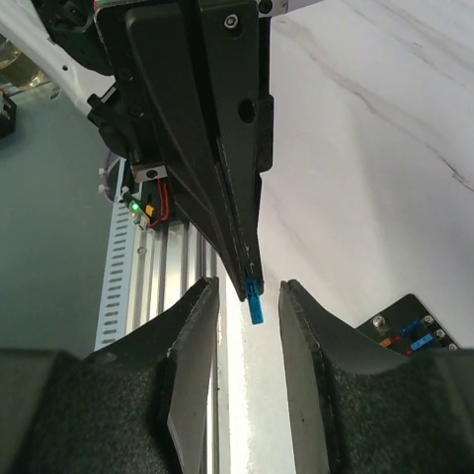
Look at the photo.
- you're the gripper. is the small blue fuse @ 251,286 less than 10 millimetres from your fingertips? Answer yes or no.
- No
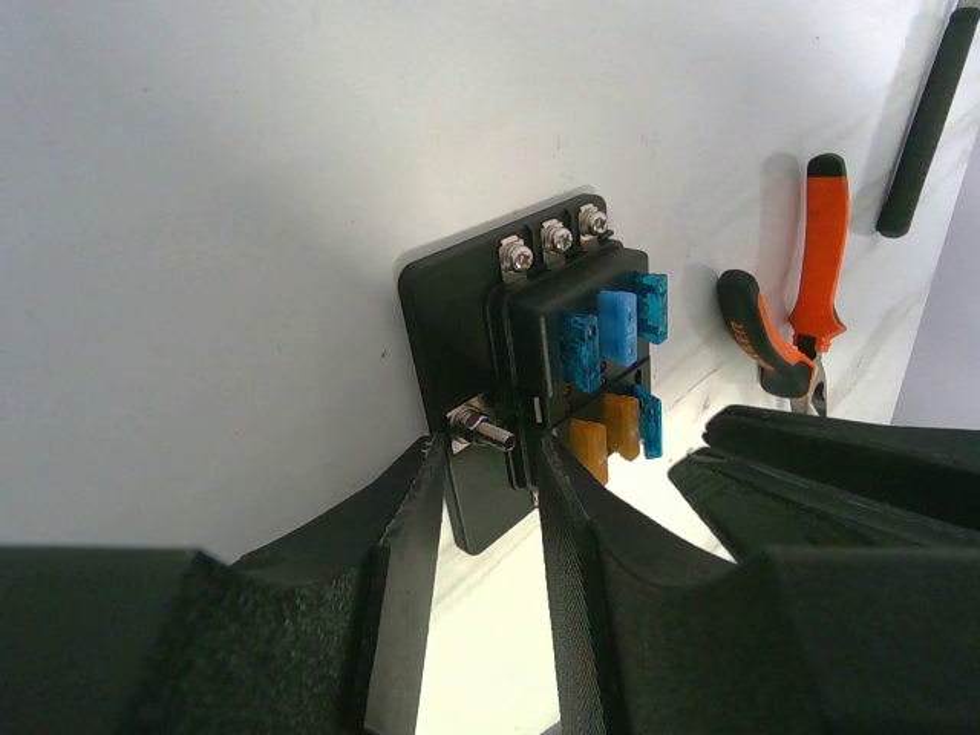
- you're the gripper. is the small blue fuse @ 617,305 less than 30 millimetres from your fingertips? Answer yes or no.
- No
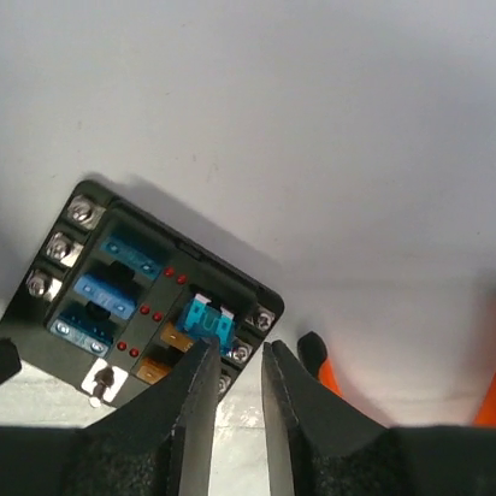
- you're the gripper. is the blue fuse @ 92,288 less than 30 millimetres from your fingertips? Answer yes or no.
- No
